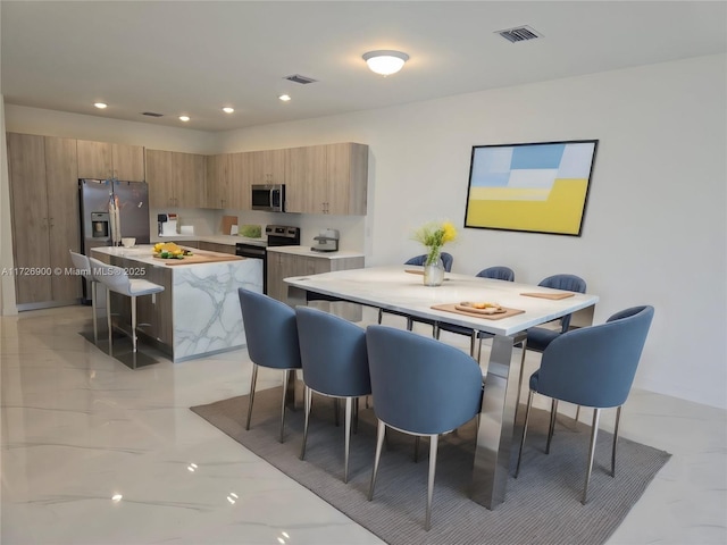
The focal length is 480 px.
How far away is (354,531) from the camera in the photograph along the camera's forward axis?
211cm

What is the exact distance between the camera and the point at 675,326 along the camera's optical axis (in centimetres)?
372

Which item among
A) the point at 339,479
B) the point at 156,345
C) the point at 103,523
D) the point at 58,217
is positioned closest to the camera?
the point at 103,523

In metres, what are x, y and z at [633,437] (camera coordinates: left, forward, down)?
(-1.74, 3.08, 1.07)

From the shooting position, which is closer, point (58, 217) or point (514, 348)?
point (514, 348)

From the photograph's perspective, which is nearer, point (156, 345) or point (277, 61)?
point (277, 61)

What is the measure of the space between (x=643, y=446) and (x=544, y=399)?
0.86 metres

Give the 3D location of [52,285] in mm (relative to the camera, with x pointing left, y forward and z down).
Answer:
(3929, 6023, 165)

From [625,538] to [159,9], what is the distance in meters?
3.69

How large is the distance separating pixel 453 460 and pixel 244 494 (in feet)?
3.84

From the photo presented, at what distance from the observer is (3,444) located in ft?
9.04

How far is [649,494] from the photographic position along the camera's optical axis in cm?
245

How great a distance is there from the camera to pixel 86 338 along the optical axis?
4.83m

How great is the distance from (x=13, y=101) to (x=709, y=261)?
7398mm

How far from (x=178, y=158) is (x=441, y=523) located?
261 inches

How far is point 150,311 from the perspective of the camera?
451cm

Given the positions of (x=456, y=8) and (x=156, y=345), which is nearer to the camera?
(x=456, y=8)

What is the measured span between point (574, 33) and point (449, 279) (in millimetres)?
1791

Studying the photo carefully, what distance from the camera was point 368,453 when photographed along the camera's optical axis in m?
2.79

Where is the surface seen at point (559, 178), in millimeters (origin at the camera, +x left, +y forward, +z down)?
(-1723, 4188, -824)

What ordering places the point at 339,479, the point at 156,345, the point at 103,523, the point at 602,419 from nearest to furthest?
the point at 103,523, the point at 339,479, the point at 602,419, the point at 156,345

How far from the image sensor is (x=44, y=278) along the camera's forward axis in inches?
235

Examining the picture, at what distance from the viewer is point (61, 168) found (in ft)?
19.7
